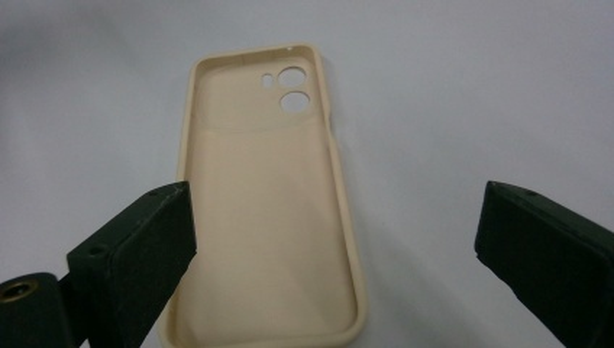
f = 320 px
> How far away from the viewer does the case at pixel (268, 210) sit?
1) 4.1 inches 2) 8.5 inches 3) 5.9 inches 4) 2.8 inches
3) 5.9 inches
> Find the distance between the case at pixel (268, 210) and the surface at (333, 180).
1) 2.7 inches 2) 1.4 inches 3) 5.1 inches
2) 1.4 inches
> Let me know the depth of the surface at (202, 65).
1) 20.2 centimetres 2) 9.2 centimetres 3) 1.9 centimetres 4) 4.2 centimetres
1) 20.2 centimetres
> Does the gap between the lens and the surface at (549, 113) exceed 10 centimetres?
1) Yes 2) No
1) Yes
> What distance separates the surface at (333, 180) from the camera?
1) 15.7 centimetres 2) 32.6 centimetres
1) 15.7 centimetres
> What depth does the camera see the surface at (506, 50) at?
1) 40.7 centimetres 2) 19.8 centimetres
2) 19.8 centimetres
